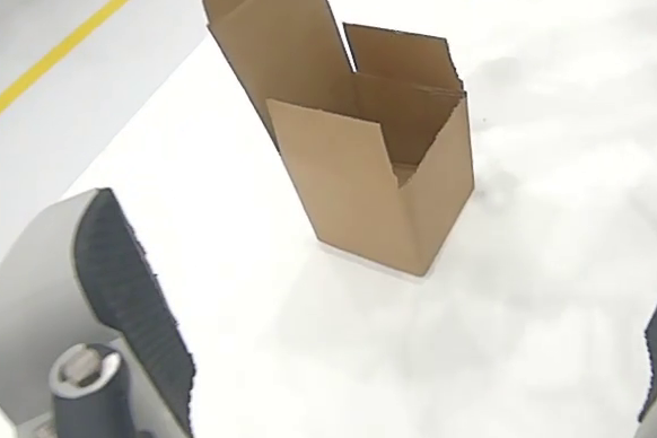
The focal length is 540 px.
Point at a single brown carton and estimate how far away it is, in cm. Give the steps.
Location: (384, 186)
Edge pixels: (273, 141), (449, 50)
Apparent span = sqrt((449 - 273)^2 + (141 - 50)^2) = 198 px
True span: about 11.2 cm
Distance from the camera = focal length * true span / apparent span = 540 * 11.2 / 198 = 30.5 cm
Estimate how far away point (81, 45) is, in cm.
189.3
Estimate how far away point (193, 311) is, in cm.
34.9
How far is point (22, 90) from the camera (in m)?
1.758
